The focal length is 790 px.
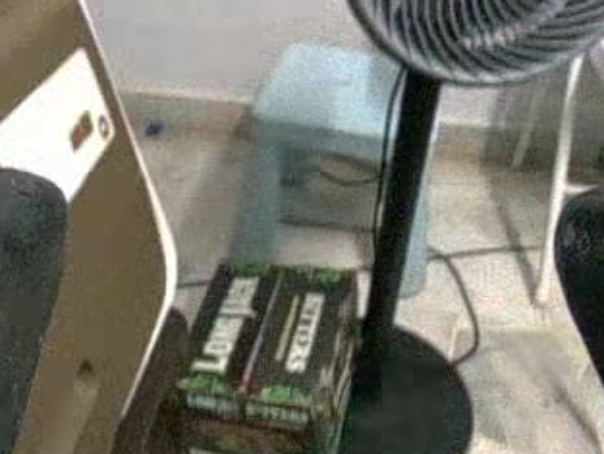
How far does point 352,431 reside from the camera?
3.356ft

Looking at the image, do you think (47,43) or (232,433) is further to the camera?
(232,433)

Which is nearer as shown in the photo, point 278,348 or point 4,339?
point 4,339

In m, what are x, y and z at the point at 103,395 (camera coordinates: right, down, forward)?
(-0.096, 0.080, 0.376)

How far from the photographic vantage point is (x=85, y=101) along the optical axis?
0.380 metres

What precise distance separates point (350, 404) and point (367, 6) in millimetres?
604

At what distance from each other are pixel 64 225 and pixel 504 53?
1.968 feet

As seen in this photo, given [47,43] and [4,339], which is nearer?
[4,339]

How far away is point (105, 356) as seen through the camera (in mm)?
382

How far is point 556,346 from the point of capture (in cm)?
118.8

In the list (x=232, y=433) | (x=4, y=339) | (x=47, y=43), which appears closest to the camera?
(x=4, y=339)

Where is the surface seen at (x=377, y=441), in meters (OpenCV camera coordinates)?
(0.094, 0.271, 1.018)

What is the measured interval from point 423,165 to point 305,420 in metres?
0.314

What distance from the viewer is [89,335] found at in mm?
368

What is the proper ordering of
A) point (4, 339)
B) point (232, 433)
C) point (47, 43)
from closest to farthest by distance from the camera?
point (4, 339) < point (47, 43) < point (232, 433)

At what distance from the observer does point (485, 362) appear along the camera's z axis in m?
1.152

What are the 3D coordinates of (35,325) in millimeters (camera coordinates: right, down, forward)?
(-32, 12, 93)

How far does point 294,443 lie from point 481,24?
52.6 cm

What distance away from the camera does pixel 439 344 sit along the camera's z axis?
3.845 ft

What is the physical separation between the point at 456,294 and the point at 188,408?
0.513m

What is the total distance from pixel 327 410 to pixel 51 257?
84.8cm

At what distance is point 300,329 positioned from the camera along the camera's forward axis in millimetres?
966

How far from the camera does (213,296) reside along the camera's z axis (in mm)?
1016
